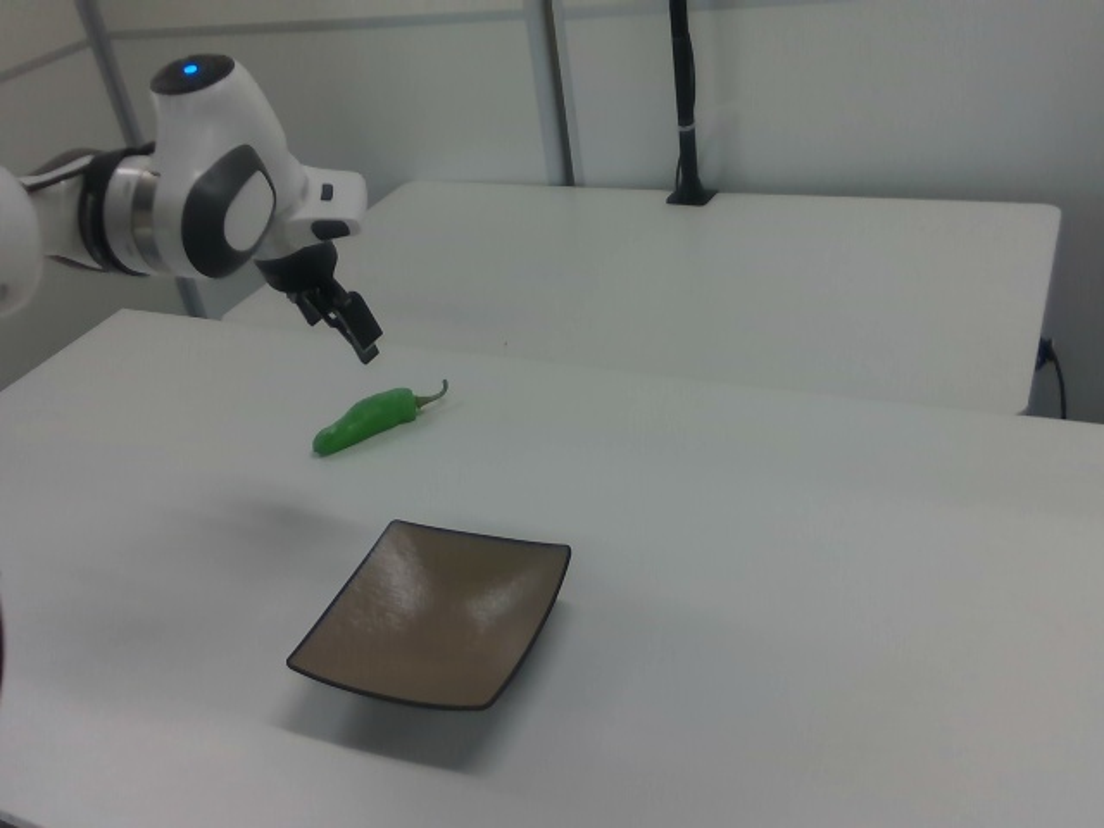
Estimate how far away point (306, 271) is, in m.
0.992
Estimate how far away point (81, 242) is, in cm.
84.8
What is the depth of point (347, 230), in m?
0.952
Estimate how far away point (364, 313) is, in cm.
102.7
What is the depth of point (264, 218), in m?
0.869
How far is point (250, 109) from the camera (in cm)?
85.8
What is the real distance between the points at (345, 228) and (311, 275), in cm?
7.4
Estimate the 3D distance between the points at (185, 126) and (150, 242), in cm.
9.5
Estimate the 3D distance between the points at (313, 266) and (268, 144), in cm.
14.2
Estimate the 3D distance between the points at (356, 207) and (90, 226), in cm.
22.5
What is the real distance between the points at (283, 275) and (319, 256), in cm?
3.8
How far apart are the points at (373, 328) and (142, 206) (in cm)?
27.6
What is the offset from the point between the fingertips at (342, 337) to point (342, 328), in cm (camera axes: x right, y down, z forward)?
1.5, -0.3, -7.3
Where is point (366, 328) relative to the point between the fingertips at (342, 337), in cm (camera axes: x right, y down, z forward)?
3.9, -0.3, -7.2
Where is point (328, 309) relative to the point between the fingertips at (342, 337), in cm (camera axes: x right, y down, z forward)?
0.3, -2.2, -8.1
